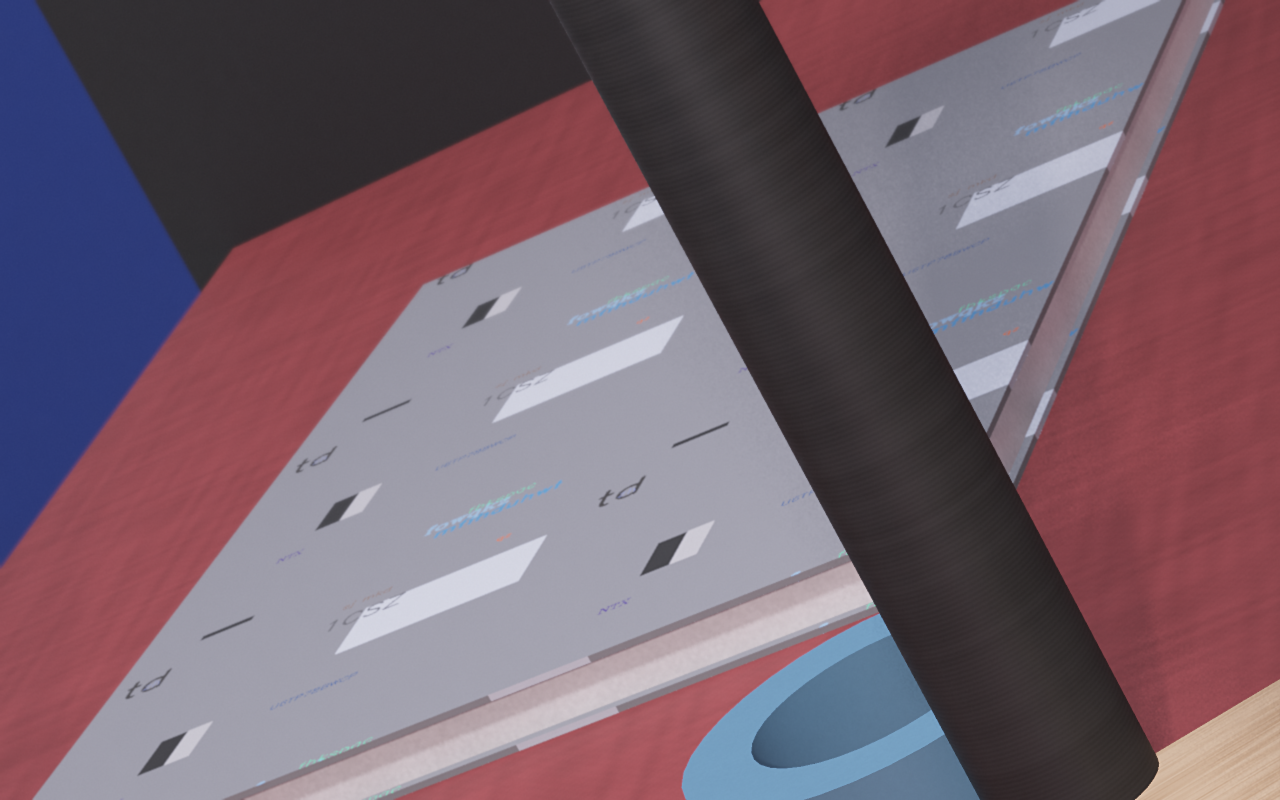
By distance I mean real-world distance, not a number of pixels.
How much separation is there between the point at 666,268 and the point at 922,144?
0.160 ft

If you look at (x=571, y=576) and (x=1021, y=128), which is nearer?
(x=571, y=576)

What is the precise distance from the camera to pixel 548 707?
67.0 centimetres

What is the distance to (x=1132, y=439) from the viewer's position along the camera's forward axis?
66.2 centimetres

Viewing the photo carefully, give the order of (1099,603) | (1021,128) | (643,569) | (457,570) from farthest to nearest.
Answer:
(1021,128), (457,570), (643,569), (1099,603)

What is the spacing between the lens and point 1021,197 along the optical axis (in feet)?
2.510

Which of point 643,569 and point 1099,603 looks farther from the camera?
point 643,569

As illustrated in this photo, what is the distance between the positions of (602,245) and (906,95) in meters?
0.061

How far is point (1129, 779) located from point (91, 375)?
136.8 cm

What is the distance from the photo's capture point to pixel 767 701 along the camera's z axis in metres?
0.578

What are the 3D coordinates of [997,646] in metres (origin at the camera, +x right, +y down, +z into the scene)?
(0.038, 0.026, 0.518)

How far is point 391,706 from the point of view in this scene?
0.686m

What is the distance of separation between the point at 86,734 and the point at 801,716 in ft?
0.668

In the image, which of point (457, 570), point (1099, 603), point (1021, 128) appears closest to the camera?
point (1099, 603)

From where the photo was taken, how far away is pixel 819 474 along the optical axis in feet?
1.695

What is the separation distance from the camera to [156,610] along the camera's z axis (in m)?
0.837

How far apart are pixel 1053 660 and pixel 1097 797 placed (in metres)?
0.016

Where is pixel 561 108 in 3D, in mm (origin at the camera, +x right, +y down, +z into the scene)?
(-17, -63, 1051)

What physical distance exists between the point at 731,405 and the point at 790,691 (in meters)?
0.166

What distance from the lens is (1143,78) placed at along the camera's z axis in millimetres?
794

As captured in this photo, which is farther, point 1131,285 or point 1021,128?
point 1021,128

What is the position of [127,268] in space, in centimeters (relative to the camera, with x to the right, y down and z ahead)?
(-19.3, -5.0, 184.8)

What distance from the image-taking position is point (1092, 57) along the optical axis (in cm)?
82.3
